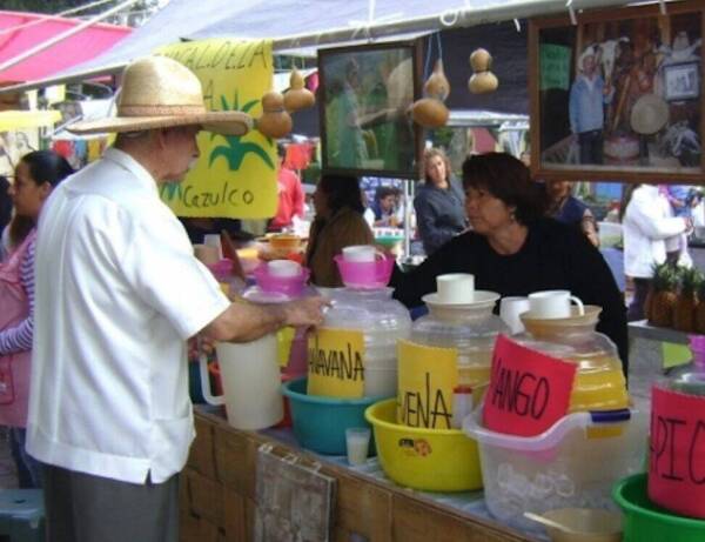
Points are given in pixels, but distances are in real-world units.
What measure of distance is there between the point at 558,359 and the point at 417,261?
6.00 m

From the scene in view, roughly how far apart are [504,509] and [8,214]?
477cm

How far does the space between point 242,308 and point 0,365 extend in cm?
173

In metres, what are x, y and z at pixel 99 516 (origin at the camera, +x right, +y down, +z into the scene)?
(-0.53, 0.51, 2.15)

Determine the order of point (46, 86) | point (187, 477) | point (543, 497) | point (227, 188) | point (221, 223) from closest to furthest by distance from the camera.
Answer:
point (543, 497)
point (187, 477)
point (227, 188)
point (46, 86)
point (221, 223)

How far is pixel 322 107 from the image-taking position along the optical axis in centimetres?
337

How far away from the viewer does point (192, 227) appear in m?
5.33

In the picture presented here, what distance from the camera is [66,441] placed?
85.0 inches

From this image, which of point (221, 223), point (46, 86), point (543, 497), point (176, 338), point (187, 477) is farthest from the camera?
point (221, 223)

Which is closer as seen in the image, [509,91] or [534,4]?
[534,4]

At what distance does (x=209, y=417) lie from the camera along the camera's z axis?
2688 millimetres

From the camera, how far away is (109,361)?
2.11 m

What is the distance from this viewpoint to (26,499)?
3.33 m

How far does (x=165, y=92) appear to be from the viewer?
7.37ft

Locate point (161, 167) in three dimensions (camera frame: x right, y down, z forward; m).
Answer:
(-0.41, -0.22, 2.24)

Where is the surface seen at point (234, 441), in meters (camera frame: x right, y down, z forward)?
(-0.29, 0.42, 2.56)

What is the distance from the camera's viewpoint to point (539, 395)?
1778 mm

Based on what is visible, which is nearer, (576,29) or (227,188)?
(576,29)

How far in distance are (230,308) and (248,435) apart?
516mm

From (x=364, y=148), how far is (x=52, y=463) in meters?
1.45

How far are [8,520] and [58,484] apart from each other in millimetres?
1022

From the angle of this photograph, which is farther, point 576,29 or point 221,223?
point 221,223

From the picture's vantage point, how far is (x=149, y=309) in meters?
2.11
